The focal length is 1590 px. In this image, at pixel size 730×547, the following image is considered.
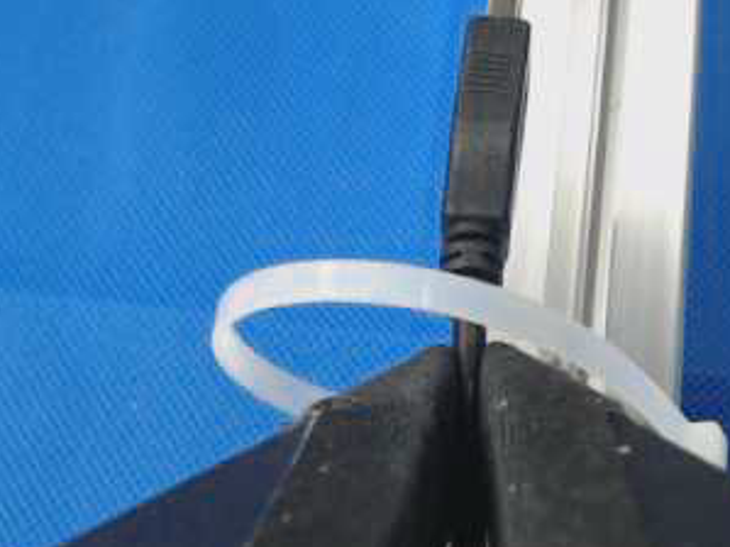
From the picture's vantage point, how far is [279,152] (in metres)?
0.259

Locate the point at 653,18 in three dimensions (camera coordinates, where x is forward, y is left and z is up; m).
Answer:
(0.234, -0.043, 0.038)

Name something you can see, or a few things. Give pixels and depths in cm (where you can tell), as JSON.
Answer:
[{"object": "bar", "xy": [611, 40], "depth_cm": 23.4}, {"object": "wire", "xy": [487, 150]}]

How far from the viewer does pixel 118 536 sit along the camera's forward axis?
3.99 inches

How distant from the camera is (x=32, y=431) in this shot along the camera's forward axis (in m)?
0.240

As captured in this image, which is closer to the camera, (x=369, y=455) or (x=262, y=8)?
(x=369, y=455)

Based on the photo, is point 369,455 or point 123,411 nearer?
point 369,455

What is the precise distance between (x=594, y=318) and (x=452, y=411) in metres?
0.080

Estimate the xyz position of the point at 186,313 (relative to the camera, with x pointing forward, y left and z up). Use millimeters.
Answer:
(247, 27, -6)

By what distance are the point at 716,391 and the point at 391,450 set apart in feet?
0.424

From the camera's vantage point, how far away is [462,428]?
0.140 meters

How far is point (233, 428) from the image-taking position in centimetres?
23.8

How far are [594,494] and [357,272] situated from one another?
5.8 cm

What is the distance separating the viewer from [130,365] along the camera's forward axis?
244mm

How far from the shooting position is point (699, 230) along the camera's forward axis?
24.7cm

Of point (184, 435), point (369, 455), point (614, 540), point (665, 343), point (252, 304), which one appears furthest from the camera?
point (184, 435)

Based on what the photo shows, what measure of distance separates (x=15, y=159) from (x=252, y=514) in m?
0.168

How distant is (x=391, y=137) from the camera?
0.259m
